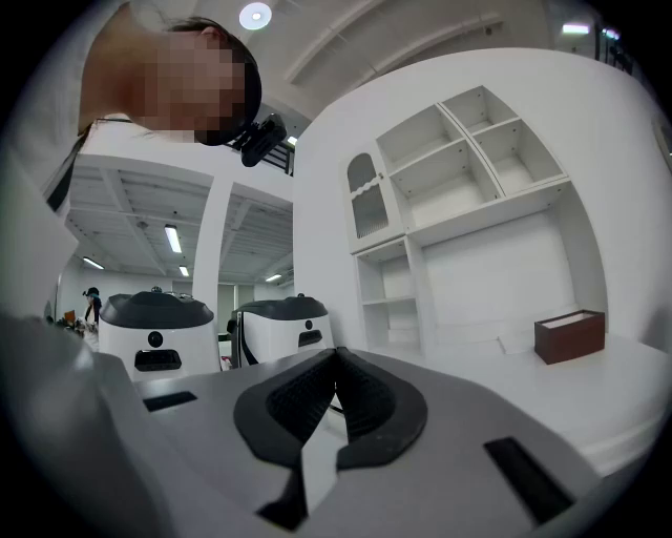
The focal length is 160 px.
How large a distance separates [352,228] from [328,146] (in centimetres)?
133.3

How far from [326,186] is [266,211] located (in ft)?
4.56

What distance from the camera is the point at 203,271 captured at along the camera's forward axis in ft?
3.56

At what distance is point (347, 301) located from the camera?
1.10 metres

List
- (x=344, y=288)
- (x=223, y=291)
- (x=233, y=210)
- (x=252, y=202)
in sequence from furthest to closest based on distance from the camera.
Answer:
(x=223, y=291) > (x=233, y=210) > (x=252, y=202) > (x=344, y=288)

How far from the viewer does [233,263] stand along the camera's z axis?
13.720 ft

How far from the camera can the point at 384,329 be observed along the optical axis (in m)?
0.82

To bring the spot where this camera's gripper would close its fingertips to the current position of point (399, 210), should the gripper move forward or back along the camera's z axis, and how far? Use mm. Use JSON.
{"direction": "forward", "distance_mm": 514}

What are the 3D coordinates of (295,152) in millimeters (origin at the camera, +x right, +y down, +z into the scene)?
(-645, -1826, 2110)

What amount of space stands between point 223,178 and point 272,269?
4047 mm

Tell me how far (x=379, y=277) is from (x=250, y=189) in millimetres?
1681

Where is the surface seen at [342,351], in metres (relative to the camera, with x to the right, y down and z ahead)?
(0.004, 0.056, 0.101)

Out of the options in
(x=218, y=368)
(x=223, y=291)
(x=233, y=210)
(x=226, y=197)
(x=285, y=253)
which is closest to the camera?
(x=218, y=368)

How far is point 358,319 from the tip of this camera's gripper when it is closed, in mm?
962

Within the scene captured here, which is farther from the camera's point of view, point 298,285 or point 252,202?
point 252,202

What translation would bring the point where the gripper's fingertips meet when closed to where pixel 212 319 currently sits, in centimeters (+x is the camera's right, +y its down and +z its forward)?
(-52.4, 16.1, 45.5)

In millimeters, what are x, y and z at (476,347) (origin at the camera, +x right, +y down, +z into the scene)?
(566, 315, 484)

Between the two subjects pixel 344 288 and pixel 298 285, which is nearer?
pixel 344 288

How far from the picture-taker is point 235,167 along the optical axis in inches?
55.51

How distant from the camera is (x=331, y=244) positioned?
4.184ft

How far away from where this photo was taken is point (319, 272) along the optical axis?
1.35 m

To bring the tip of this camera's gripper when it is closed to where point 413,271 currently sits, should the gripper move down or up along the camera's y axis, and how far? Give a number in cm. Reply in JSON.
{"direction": "up", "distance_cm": 4.6}

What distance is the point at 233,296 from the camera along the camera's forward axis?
5822 mm

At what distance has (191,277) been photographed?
15.403 ft

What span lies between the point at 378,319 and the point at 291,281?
5.74 meters

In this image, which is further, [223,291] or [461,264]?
[223,291]

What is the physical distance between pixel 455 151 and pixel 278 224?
9.034 feet
